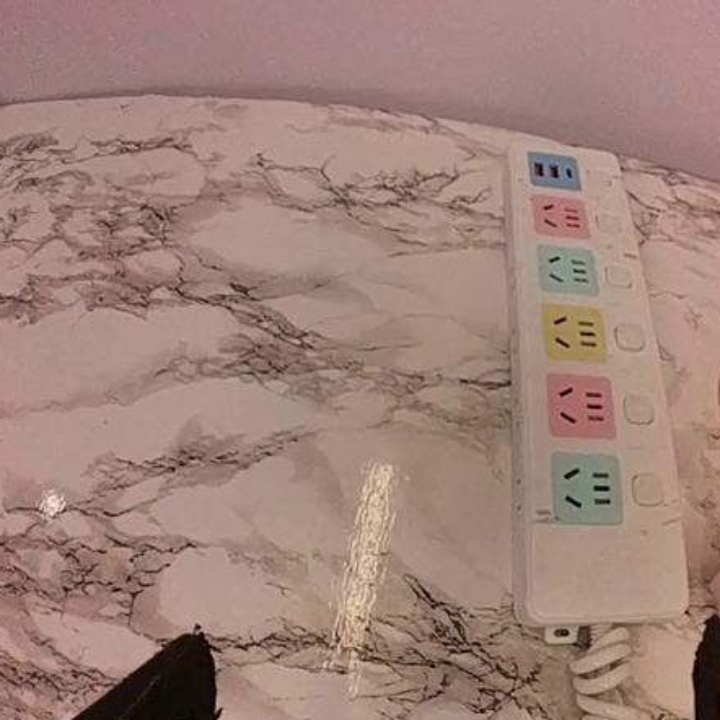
Does the white socket strip fall inside the left half of the frame?
no
If the gripper slid straight sideways into the blue cube socket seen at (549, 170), which side of the blue cube socket, as the camera sees it, would not take the hit, right or left?
right
If this image is rotated 90 degrees counterclockwise, would the blue cube socket end up above or below the gripper?
above
Would it be wrong to say the gripper is to the left of the white socket strip in the wrist camera image?
no
